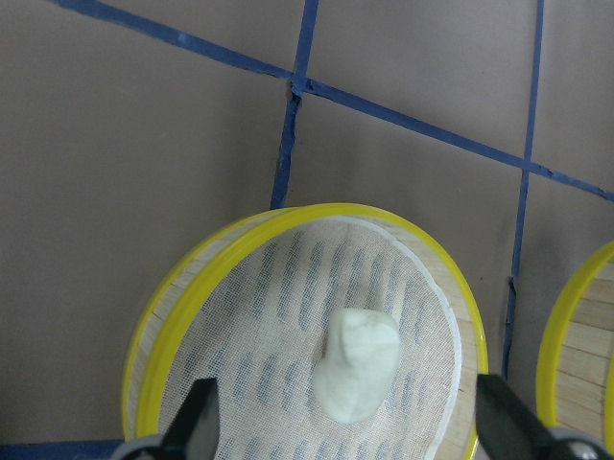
**Of the point at (484, 162) and the point at (302, 108), which one is farther from the camera?**
point at (484, 162)

**Distance between the point at (484, 162) and the point at (302, 108) please
Report lengths in cm.**
18.0

**Which has more distance from the camera: the point at (483, 16) or the point at (321, 171)?**
point at (483, 16)

**Now find how far the point at (220, 370) is from the point at (426, 425). Report lengths in cm.**
14.7

**Depth estimate for the point at (62, 365), please. Report lengths in cm.**
23.4

